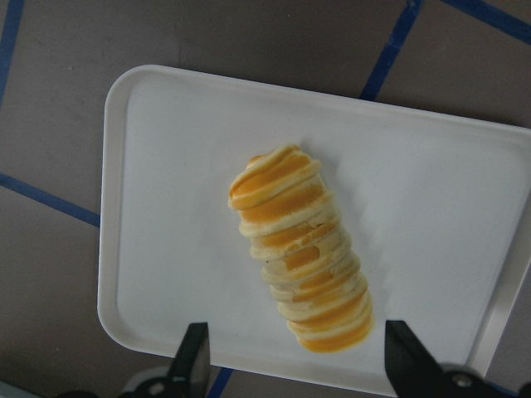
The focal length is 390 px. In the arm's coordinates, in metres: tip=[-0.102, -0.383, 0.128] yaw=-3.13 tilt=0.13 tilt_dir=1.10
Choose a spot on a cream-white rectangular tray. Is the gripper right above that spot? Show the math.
Cream-white rectangular tray: at (430, 186)
Where the gripper would land: (294, 258)
Error right in the picture ≈ 0.093 m
Error up in the picture ≈ 0.038 m
Picture right, in the arm's axes = (cos(yaw), sin(yaw)) = (cos(-3.13), sin(-3.13)) = (-1.000, -0.012)
Picture up, in the arm's axes = (-sin(yaw), cos(yaw)) = (0.012, -1.000)
Move = error right × picture right + error up × picture up = 0.093 × (-1.000, -0.012) + 0.038 × (0.012, -1.000) = (-0.093, -0.039) m
Goal = tip + move = (-0.102, -0.383) + (-0.093, -0.039) = (-0.195, -0.422) m
Length of the move = √((-0.093)² + (-0.039)²) = 0.101 m
Lined up (within 0.02 m)? 0.101 ≥ 0.02, so no
